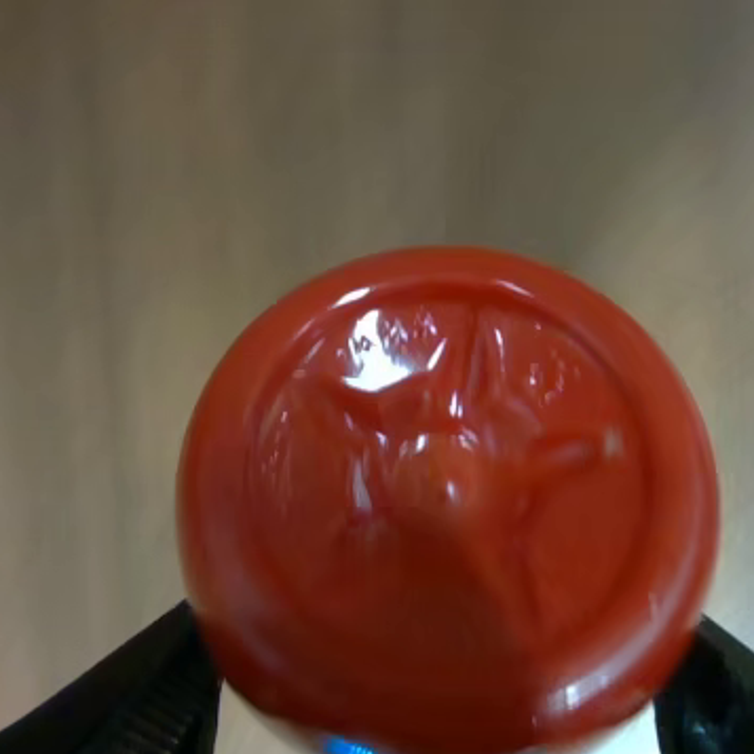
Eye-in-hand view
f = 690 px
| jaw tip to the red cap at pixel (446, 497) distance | 1.2 inches |
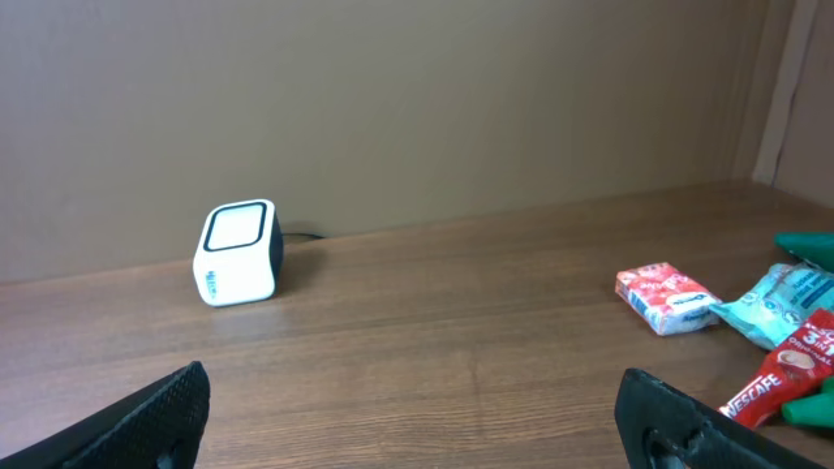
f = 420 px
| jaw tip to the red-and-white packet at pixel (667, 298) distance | 13.8 inches |
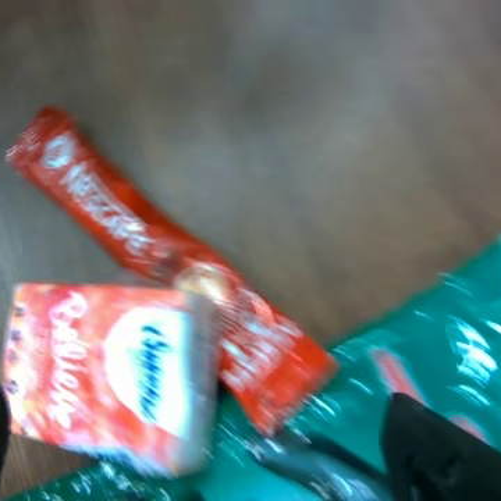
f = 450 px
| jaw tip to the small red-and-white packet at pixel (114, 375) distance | 1.9 inches |
